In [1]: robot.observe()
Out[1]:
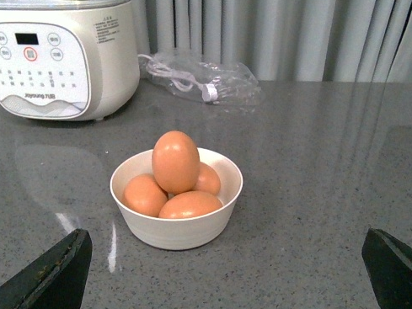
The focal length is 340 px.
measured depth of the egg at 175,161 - 28 cm.
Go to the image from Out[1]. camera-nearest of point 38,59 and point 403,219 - Point 403,219.
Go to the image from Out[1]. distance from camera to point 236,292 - 25 cm.
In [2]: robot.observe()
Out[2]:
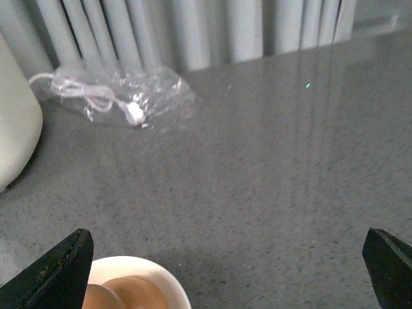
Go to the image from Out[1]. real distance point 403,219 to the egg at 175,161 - 23 cm.
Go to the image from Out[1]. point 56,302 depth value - 8 cm.
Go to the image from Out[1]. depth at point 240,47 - 71 cm.
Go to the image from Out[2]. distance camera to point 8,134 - 36 cm.
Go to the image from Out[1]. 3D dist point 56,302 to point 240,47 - 69 cm.
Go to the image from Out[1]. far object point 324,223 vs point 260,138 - Point 260,138.
